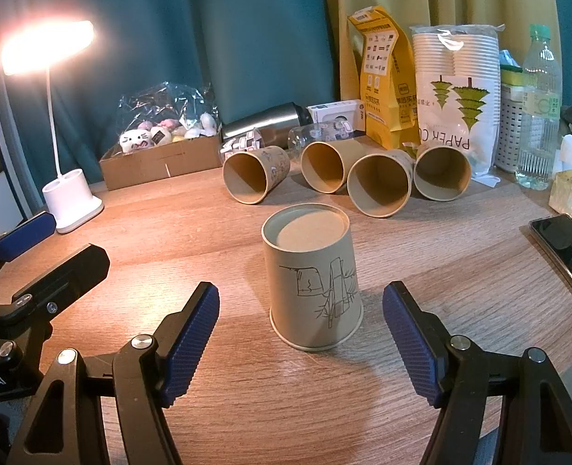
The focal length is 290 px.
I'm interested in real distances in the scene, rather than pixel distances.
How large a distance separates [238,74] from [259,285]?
43.2 centimetres

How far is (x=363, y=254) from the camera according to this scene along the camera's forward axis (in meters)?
0.26

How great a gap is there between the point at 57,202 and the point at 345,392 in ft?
1.65

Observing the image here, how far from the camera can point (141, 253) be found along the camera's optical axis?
31.1cm

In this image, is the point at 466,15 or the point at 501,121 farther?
the point at 466,15

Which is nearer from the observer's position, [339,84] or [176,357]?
[176,357]

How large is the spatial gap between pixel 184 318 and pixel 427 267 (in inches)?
8.35

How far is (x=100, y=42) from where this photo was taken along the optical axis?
1.304ft

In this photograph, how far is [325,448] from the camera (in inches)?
4.98

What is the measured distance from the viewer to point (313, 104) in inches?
21.65

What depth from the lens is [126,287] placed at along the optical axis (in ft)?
0.86

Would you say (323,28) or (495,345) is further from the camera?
(323,28)

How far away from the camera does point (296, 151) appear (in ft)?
1.54

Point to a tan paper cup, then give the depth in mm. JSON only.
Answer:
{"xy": [312, 277], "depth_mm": 157}

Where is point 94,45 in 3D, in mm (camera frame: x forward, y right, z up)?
(397, -410, 374)

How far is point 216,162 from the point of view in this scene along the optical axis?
19.96 inches

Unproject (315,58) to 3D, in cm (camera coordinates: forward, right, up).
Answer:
(49.3, 5.6, 34.6)

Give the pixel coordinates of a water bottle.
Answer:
[538,110]

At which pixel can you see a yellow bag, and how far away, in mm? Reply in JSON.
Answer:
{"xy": [381, 78], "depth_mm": 409}

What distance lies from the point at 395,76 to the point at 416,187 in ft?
0.70
